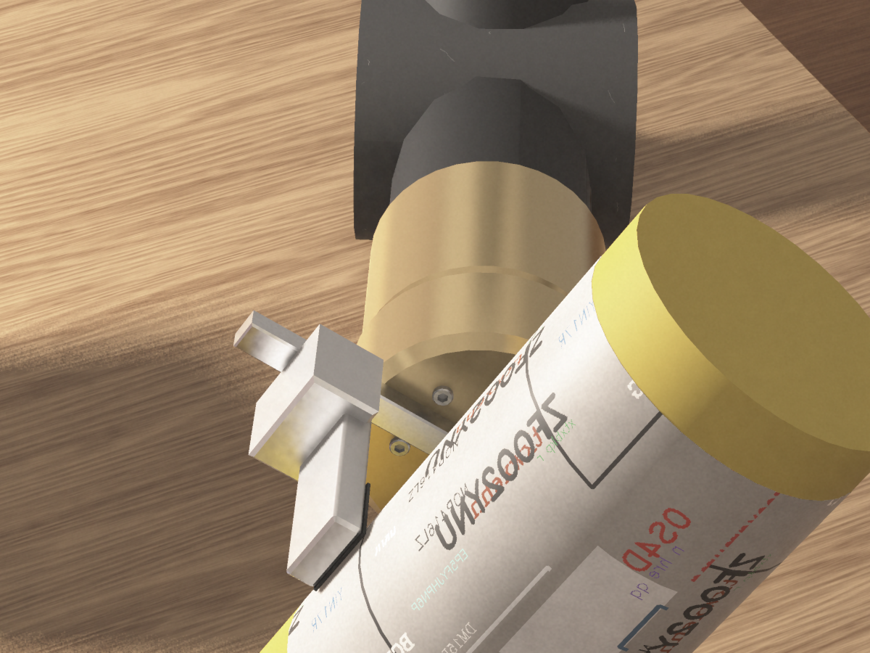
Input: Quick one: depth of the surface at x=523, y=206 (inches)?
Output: about 27.4 inches
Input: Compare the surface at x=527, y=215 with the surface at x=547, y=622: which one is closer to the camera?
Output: the surface at x=547, y=622
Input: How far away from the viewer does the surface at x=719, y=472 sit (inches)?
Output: about 20.9 inches
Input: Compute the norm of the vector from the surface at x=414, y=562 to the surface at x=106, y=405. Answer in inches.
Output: about 18.4 inches
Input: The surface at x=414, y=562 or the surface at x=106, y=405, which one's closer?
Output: the surface at x=414, y=562
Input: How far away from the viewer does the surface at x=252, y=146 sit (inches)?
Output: about 44.9 inches
